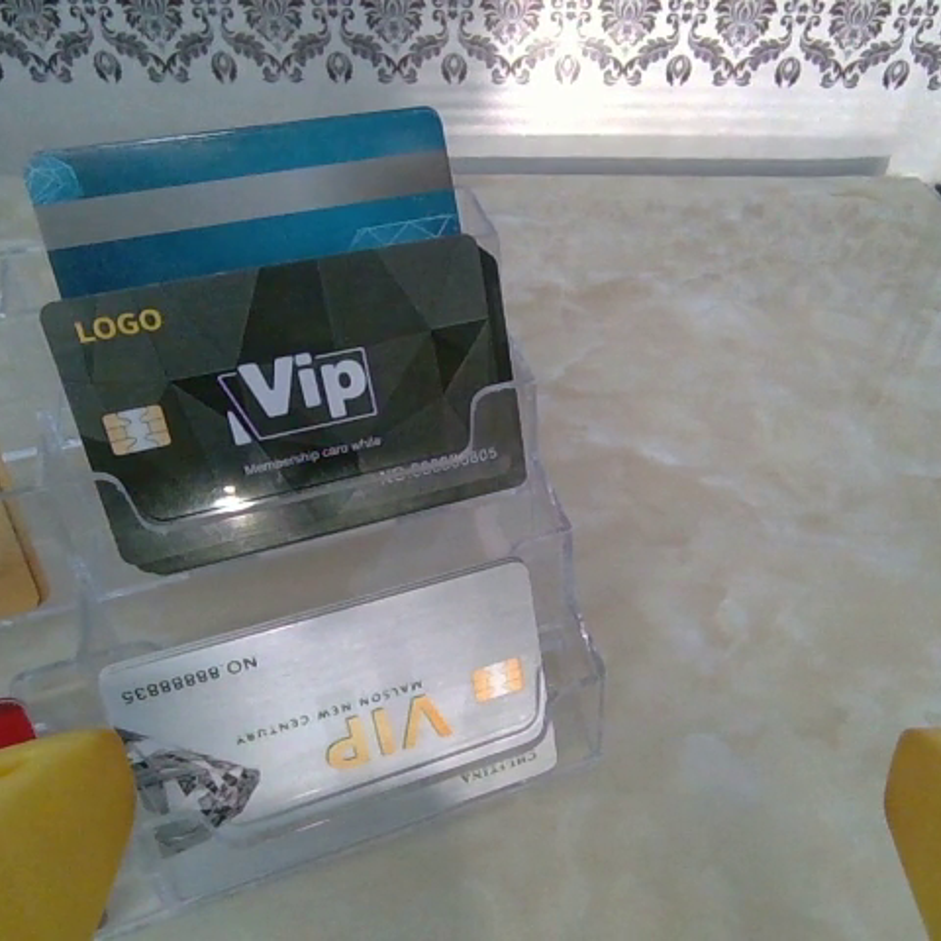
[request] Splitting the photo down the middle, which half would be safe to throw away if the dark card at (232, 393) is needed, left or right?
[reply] right
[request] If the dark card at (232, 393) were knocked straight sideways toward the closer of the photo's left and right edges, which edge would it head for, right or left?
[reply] left
